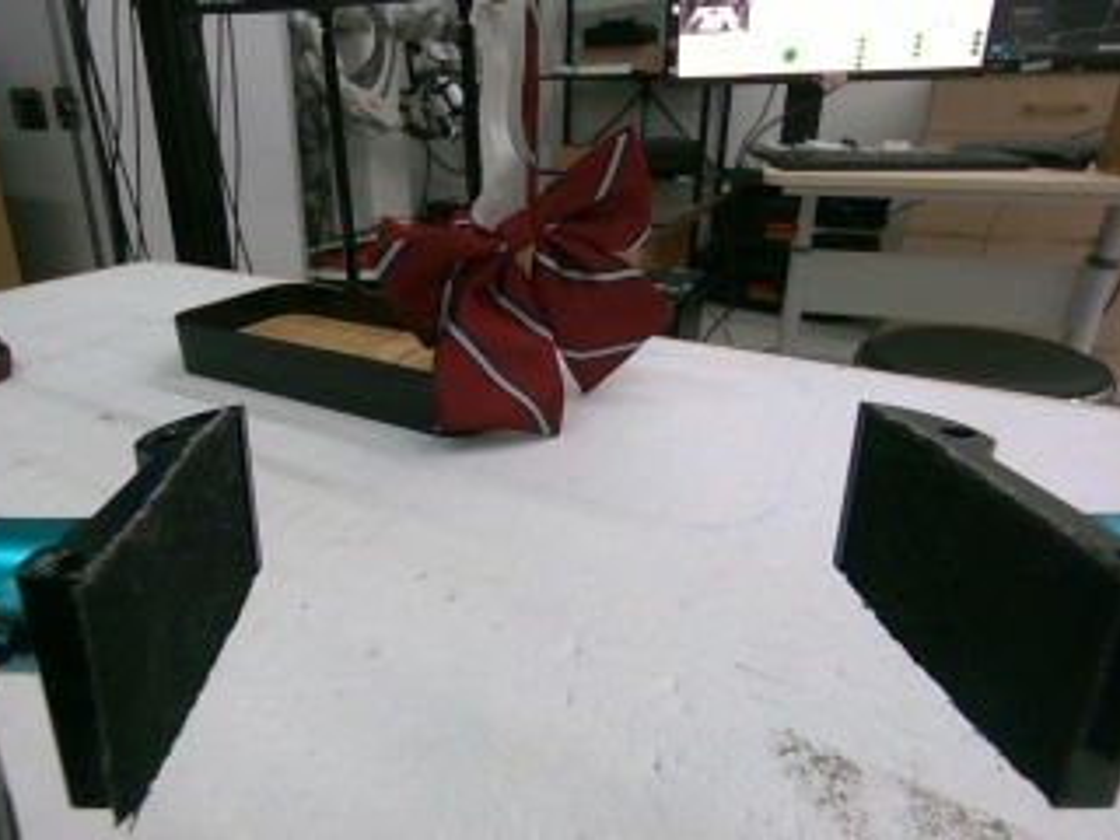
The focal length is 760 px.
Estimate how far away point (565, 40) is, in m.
3.053
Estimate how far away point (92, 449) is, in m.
0.335
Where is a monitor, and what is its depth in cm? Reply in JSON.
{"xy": [740, 40], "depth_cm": 154.0}
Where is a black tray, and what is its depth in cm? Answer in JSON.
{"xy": [372, 390], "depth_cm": 35.2}
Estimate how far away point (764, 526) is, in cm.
26.8
